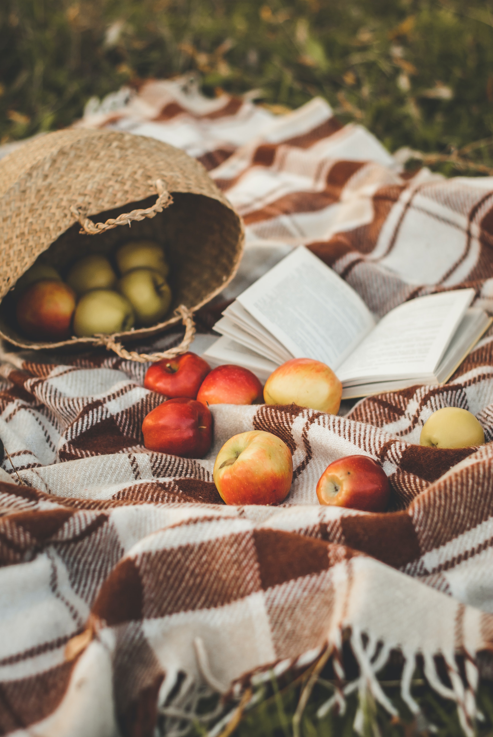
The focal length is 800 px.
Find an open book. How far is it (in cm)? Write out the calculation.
Location: (345, 330)
Opposite edges: (223, 317), (475, 341)
Size in the image = √((475 - 223)² + (341 - 317)²) = 253 px
Actual size ≈ 29.5 cm
Distance from the camera = focal length × actual size / size in the image = 800 × 29.5 / 253 = 93.3 cm
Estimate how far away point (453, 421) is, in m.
0.777
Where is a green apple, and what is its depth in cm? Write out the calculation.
Location: (452, 429)
Opposite edges: (421, 430), (482, 428)
Size in the image = √((482 - 421)² + (430 - 428)²) = 61 px
Actual size ≈ 5.9 cm
Distance from the camera = focal length × actual size / size in the image = 800 × 5.9 / 61 = 77.4 cm
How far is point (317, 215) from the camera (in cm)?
119.2
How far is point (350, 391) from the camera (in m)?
0.884
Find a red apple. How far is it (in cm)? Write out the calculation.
Location: (253, 469)
Opposite edges: (214, 480), (292, 458)
Size in the image = √((292 - 214)² + (480 - 458)²) = 81 px
Actual size ≈ 7.5 cm
Distance from the camera = focal length × actual size / size in the image = 800 × 7.5 / 81 = 74.1 cm
